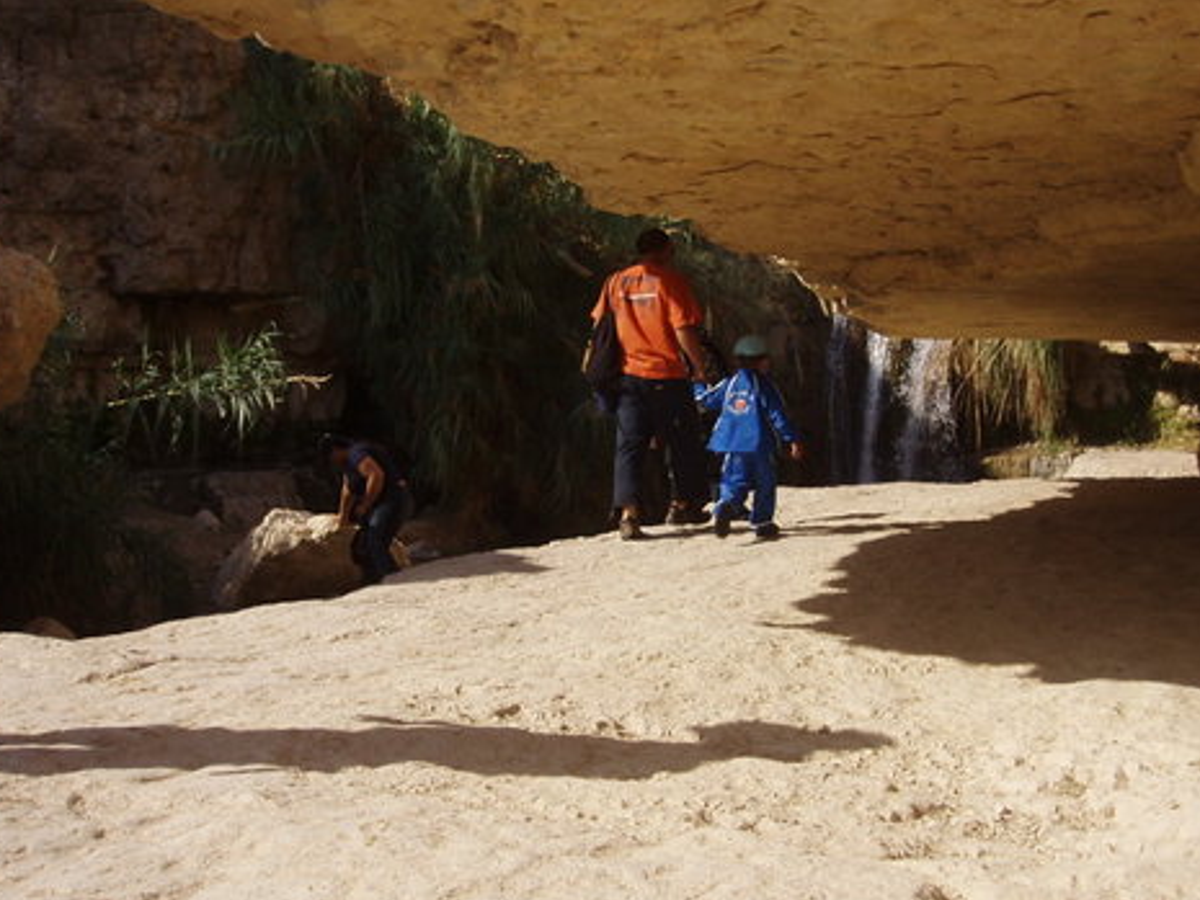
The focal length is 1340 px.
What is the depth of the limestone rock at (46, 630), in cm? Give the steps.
Edge pixels: (21, 629), (76, 636)
Physical span ≈ 28.5 cm
Apparent span = √((76 − 21)² + (636 − 629)²) = 55 px
Distance from the camera = focal length × physical span ÷ apparent span = 1340 × 28.5 ÷ 55 = 694.4 cm
